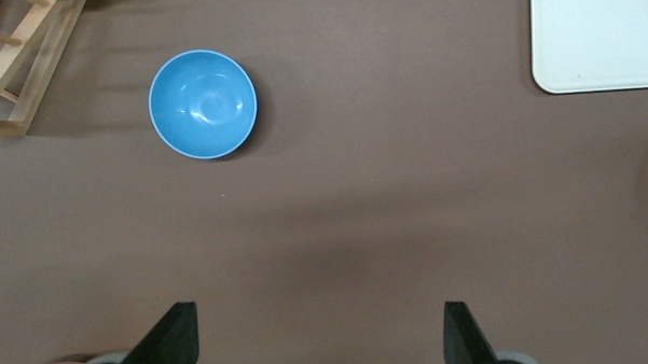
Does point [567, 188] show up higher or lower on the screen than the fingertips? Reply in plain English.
Point [567, 188] is higher in the shot.
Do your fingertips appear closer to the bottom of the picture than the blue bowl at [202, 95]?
Yes.
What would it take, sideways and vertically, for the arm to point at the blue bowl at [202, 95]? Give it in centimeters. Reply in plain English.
18.3 cm left and 10.5 cm up, roughly.
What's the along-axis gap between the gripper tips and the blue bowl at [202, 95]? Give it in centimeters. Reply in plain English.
39.4 cm forward.
